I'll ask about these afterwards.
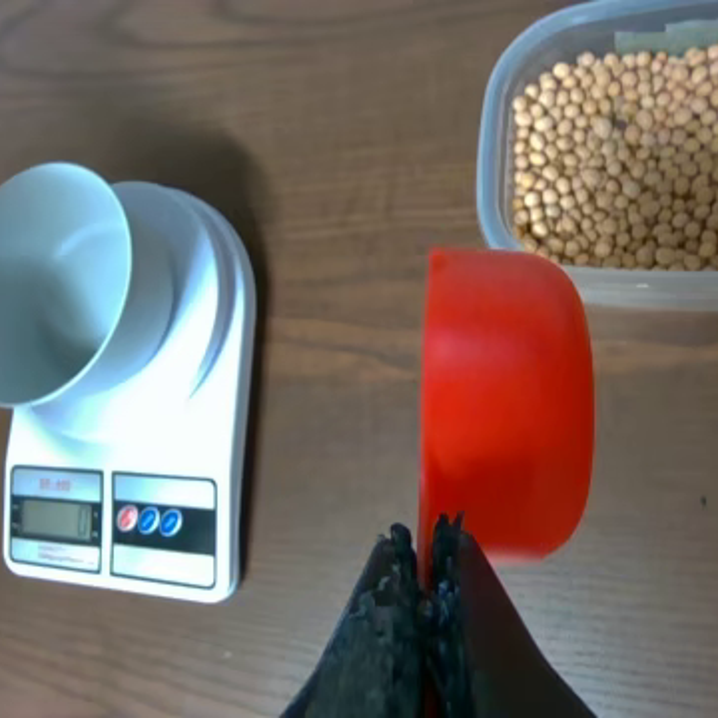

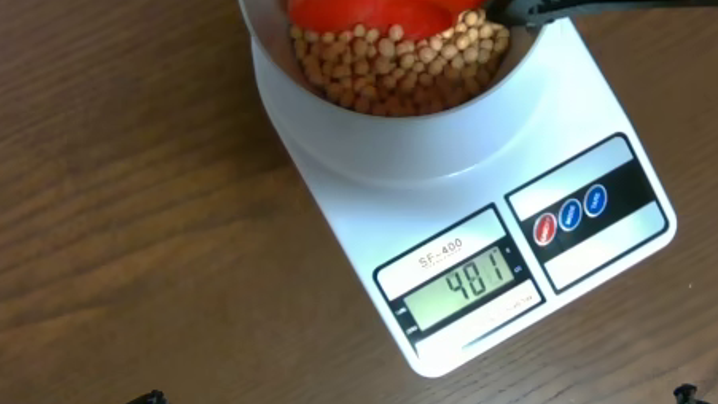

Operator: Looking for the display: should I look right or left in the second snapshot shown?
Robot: right
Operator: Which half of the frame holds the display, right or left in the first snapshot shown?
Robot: left
